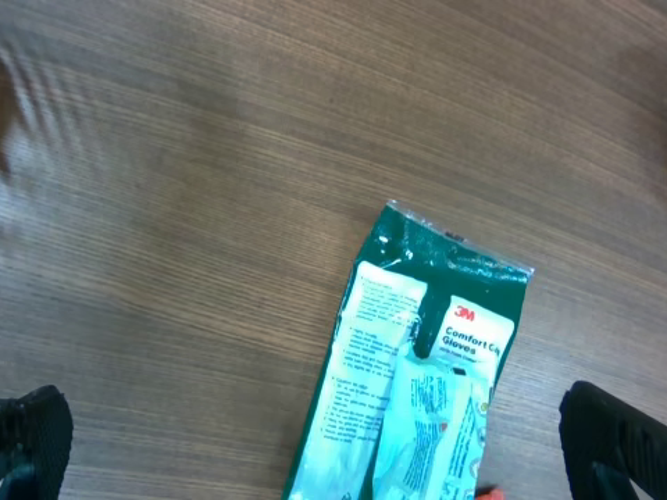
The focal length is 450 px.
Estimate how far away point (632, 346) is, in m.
0.376
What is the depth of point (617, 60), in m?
0.391
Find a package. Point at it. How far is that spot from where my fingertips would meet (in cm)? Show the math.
Where the fingertips would meet: pixel (322, 411), depth ≈ 9.5 cm
Package: pixel (428, 363), depth ≈ 29.4 cm
Ahead = object depth − fingertip depth = 29.4 − 9.5 = 19.9 cm
Right of the fingertips ≈ 6.7 cm
Down from the fingertips ≈ 3.9 cm
Distance = √(ahead² + right² + down²) = √(19.9² + 6.7² + 3.9²) = 21.4 cm
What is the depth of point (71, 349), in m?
0.262
